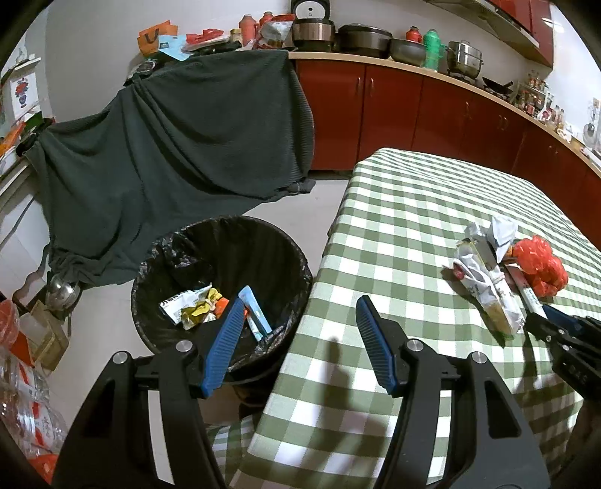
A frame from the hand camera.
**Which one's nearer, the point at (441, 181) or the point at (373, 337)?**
the point at (373, 337)

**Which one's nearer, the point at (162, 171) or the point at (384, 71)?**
the point at (384, 71)

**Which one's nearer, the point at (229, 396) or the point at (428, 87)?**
the point at (229, 396)

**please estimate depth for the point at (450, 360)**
around 6.7 cm

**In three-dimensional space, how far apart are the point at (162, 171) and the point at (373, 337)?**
around 137.8 cm

